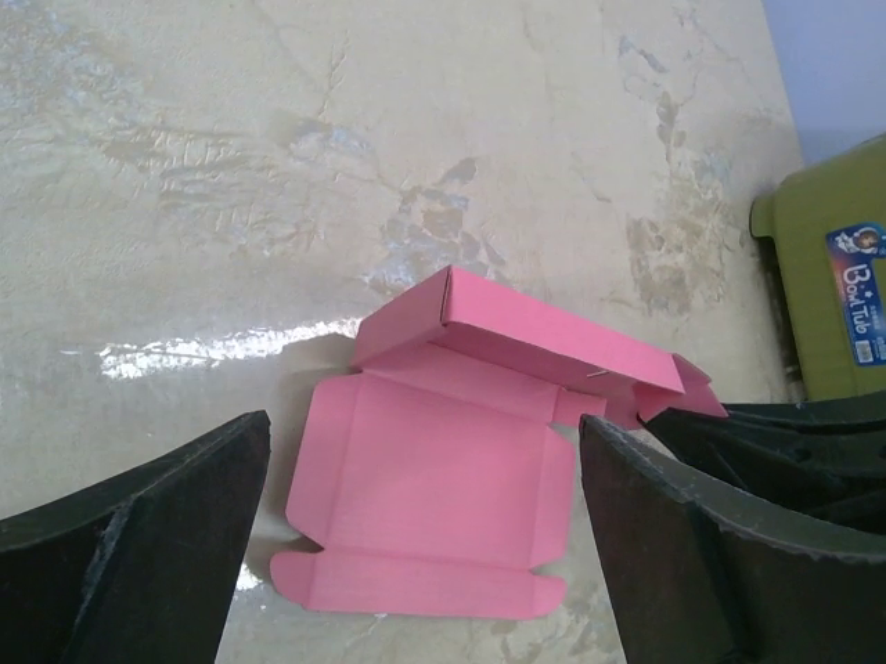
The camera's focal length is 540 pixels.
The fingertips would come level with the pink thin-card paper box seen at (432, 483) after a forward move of 3.9 cm.
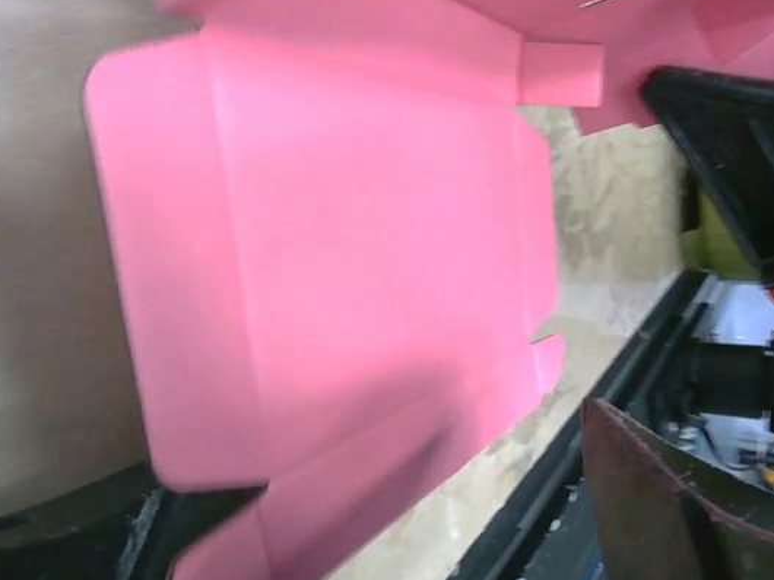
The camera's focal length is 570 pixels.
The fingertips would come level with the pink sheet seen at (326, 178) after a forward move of 1.6 cm.
